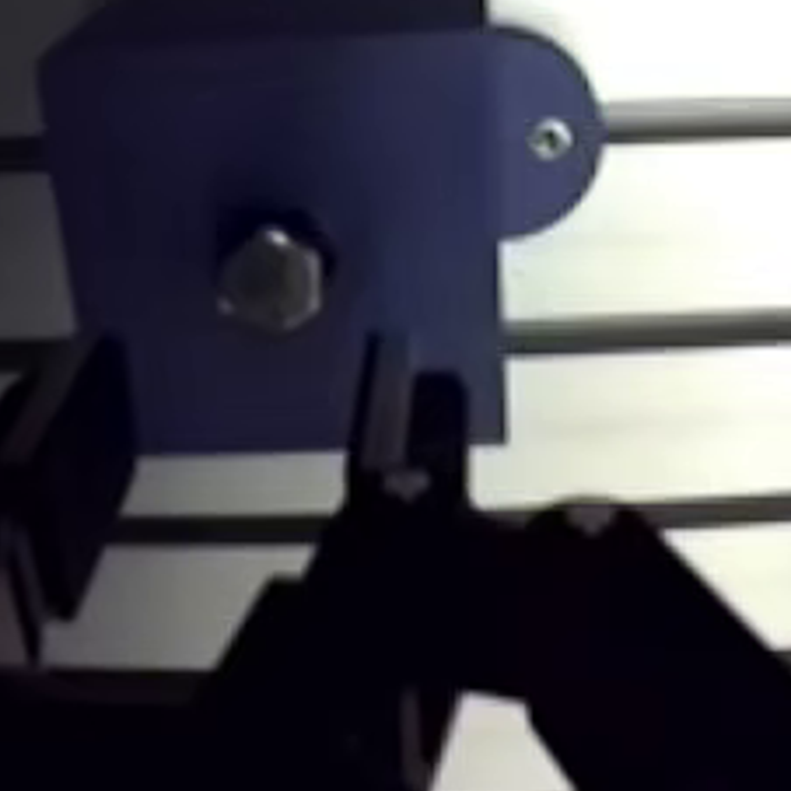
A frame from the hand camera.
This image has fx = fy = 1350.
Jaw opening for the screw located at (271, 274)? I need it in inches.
0.7
